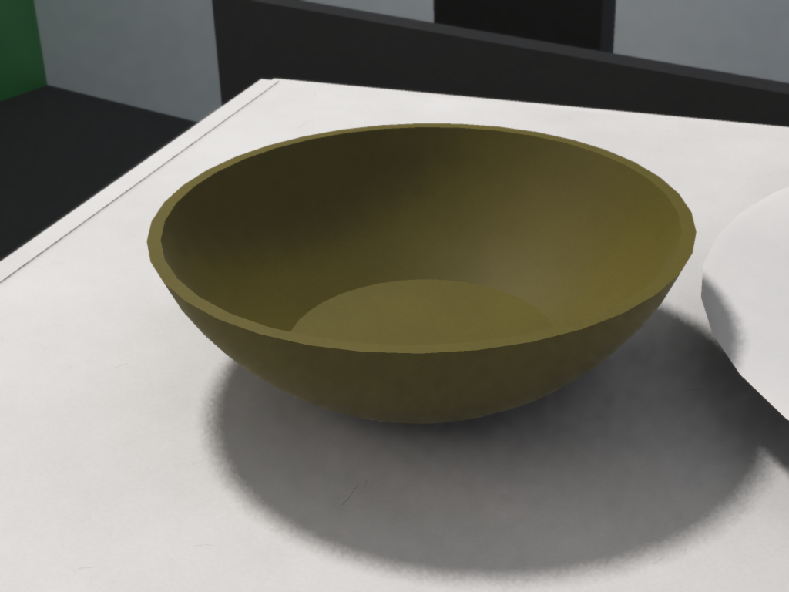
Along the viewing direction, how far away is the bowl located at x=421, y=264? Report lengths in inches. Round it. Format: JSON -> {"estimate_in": 13}
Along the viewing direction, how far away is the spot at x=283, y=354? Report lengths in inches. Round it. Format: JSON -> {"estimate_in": 9}
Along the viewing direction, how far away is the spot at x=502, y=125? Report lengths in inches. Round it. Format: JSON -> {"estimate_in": 17}
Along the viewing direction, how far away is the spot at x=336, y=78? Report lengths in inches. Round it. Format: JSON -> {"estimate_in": 39}
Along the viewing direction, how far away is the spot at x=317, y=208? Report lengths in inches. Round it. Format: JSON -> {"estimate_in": 13}
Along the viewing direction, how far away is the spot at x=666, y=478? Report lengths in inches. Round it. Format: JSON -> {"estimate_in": 10}
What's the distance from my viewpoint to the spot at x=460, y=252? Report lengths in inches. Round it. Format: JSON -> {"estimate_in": 13}
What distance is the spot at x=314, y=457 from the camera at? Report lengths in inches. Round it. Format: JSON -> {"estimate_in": 10}
